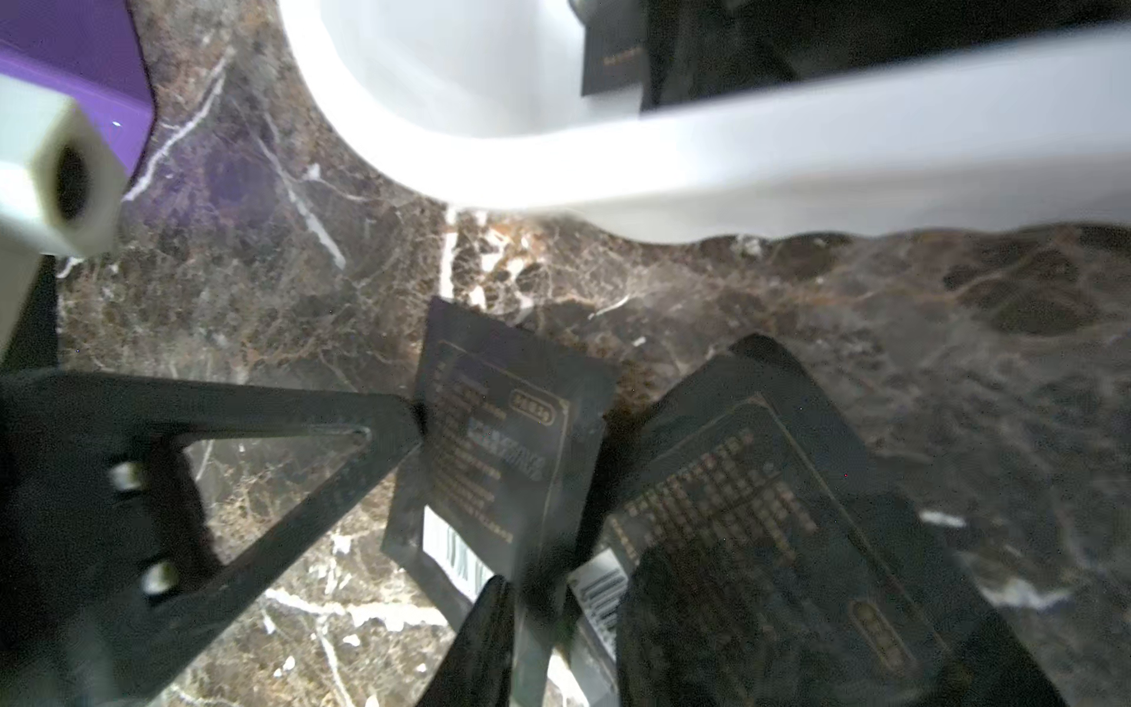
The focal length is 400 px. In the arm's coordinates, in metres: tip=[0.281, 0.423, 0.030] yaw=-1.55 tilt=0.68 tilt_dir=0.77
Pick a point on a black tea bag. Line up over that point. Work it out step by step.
Black tea bag: pixel (502, 442)
Spot straight below the gripper: (585, 565)
Error right in the image ≈ -0.025 m
Error up in the image ≈ 0.029 m
Image right, in the arm's axes = (cos(yaw), sin(yaw)) = (cos(-1.55), sin(-1.55)) = (0.021, -1.000)
Image up, in the arm's axes = (-sin(yaw), cos(yaw)) = (1.000, 0.021)
Move = error right × image right + error up × image up = -0.025 × (0.021, -1.000) + 0.029 × (1.000, 0.021) = (0.028, 0.026) m
Target = tip + move = (0.281, 0.423) + (0.028, 0.026) = (0.309, 0.449) m
Distance to move = √(0.028² + 0.026²) = 0.038 m
Lined up before the move (within 0.02 m)? 0.038 ≥ 0.02, so no
